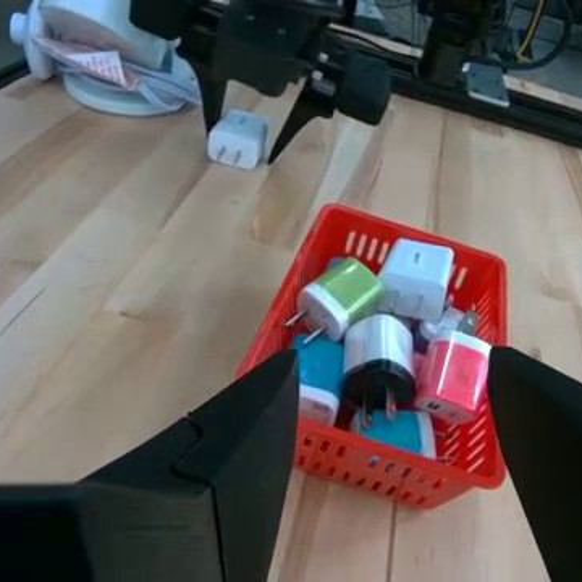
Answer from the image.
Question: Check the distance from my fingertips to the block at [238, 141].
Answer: Distance is 346 millimetres.

